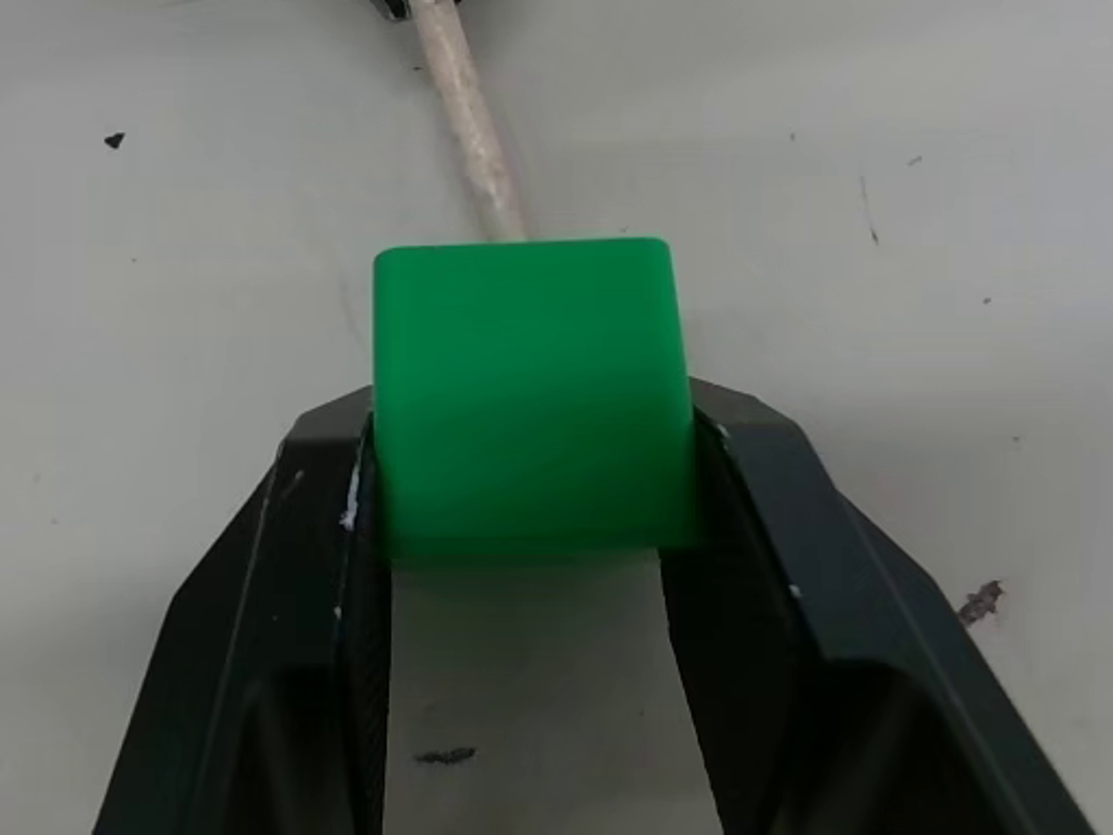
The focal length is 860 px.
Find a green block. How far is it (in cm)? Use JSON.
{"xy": [533, 394], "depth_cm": 7.4}
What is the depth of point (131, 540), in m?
0.096
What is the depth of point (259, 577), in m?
0.063
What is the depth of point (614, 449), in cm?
7.3
